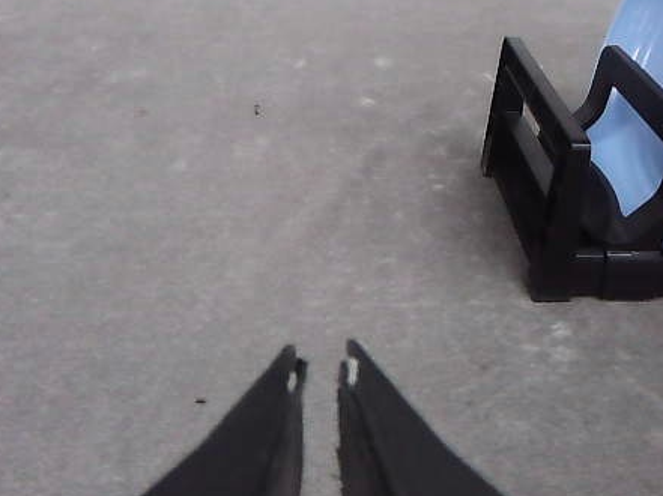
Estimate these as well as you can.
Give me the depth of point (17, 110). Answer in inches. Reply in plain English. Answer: The camera sees point (17, 110) at a depth of 18.0 in.
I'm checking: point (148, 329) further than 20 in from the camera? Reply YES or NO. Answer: NO
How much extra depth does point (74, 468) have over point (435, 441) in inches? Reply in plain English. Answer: Depth-wise, point (74, 468) exceeds point (435, 441) by 5.7 in.
